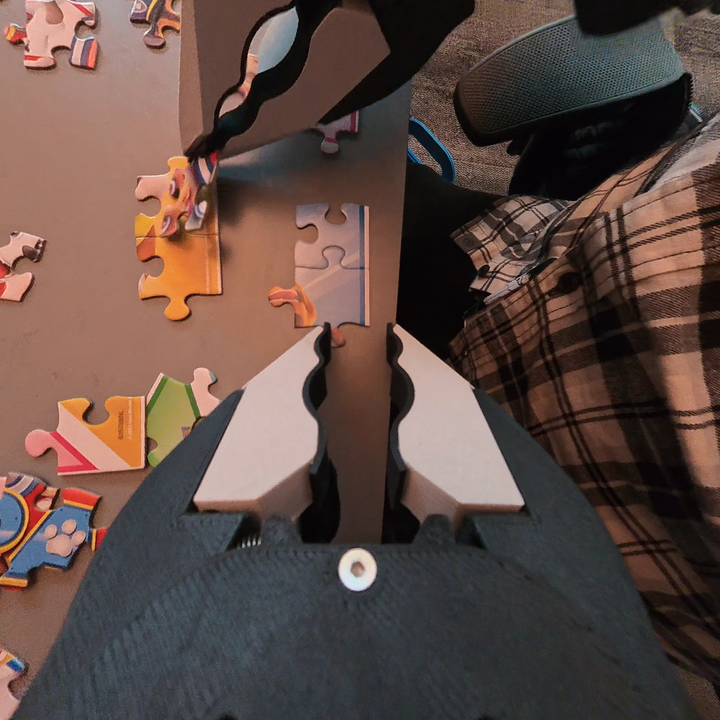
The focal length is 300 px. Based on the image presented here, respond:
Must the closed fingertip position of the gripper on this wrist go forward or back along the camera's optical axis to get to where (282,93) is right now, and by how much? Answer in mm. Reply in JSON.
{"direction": "back", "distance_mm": 26}

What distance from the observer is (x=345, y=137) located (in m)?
0.168

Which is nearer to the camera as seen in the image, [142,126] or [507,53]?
[142,126]

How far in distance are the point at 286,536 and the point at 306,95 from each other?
0.533 feet

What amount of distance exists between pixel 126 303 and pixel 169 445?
7.3 cm

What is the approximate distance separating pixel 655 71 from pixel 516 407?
378mm

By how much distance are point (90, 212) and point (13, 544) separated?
157mm

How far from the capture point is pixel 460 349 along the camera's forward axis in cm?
25.5

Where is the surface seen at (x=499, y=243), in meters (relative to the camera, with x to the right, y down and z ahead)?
(0.133, -0.111, 0.289)

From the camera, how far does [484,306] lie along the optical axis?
0.233m

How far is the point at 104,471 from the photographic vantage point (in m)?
0.141

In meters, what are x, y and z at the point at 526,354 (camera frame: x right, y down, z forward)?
(0.106, -0.003, 0.193)

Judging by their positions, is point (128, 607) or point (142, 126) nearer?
point (128, 607)

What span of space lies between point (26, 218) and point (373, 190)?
174mm

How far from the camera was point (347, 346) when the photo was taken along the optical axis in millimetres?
157

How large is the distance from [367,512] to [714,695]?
1526 millimetres

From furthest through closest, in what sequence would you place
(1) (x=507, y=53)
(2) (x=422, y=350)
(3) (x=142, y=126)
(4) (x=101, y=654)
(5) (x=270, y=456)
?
(1) (x=507, y=53)
(3) (x=142, y=126)
(2) (x=422, y=350)
(5) (x=270, y=456)
(4) (x=101, y=654)

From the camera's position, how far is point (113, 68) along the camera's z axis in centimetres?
16.0

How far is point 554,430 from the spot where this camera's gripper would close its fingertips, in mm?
130

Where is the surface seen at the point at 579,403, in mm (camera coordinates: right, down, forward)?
(118, 24, 163)

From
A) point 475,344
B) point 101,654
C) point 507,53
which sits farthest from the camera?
point 507,53

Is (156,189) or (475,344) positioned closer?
(156,189)

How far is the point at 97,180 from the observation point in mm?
154

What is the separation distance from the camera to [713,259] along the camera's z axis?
4.44 inches

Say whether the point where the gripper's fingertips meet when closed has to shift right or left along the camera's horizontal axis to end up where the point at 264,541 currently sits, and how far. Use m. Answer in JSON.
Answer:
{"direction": "left", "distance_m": 0.018}

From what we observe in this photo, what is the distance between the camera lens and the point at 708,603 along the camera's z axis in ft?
0.452

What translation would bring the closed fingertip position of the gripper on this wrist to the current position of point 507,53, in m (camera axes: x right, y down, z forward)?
(0.138, -0.271, 0.131)
